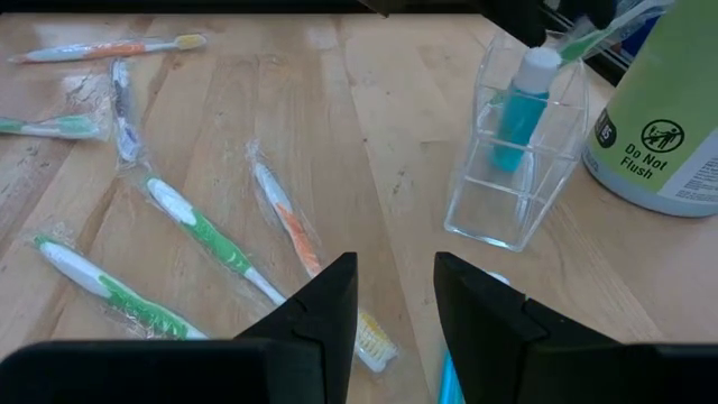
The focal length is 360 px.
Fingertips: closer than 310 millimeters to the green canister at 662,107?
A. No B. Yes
B.
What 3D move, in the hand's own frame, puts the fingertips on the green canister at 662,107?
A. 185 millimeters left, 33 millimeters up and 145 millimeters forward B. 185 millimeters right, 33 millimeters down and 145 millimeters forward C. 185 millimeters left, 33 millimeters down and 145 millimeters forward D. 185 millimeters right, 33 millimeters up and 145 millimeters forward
D.
